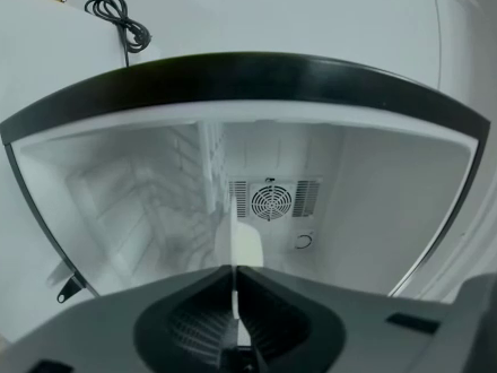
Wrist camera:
* **estimated width of the fan grille:** 0.082 meters
* **the fan grille depth value:** 0.328 meters
